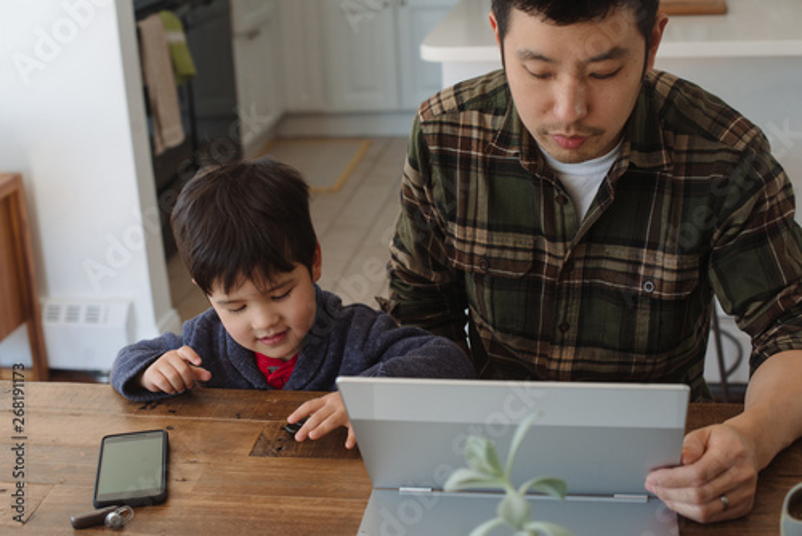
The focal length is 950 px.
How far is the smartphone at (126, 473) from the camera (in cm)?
105.6
